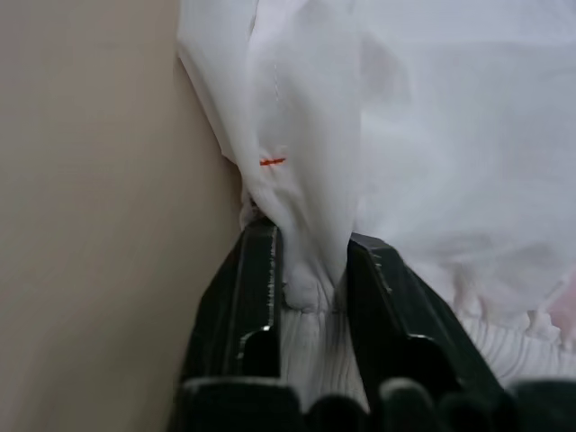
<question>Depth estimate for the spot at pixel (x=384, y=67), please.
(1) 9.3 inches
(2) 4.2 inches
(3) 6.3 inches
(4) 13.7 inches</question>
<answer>(2) 4.2 inches</answer>
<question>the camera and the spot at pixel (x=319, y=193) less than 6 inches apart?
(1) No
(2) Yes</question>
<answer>(2) Yes</answer>
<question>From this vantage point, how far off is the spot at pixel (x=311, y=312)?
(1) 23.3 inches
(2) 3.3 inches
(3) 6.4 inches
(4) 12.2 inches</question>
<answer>(2) 3.3 inches</answer>
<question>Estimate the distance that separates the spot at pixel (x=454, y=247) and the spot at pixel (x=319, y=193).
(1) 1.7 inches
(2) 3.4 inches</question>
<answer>(1) 1.7 inches</answer>
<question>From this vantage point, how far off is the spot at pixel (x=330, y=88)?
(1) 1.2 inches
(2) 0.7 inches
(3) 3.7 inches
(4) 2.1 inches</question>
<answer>(3) 3.7 inches</answer>
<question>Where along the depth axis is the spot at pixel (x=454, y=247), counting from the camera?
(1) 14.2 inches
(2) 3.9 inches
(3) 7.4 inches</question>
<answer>(2) 3.9 inches</answer>
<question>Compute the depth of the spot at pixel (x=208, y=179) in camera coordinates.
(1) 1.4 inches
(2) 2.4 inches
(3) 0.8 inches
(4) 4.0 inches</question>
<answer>(4) 4.0 inches</answer>
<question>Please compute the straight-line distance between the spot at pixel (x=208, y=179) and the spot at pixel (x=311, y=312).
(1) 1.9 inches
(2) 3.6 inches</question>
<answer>(1) 1.9 inches</answer>
